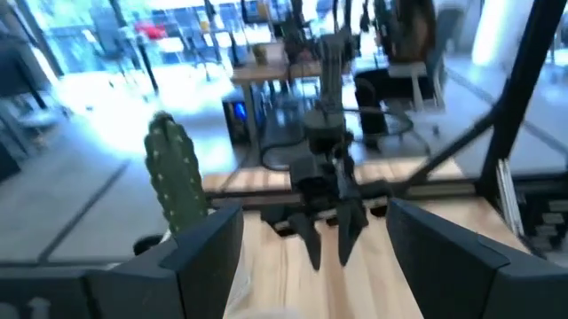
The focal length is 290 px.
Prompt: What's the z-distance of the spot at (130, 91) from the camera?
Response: Around 4.6 m

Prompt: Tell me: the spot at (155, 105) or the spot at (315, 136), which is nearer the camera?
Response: The spot at (315, 136)

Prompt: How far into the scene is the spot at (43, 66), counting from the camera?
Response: Around 4.1 m

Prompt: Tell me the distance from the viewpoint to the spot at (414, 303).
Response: Around 0.5 m

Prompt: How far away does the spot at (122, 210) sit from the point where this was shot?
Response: Around 2.2 m

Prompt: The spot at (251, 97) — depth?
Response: Around 2.3 m

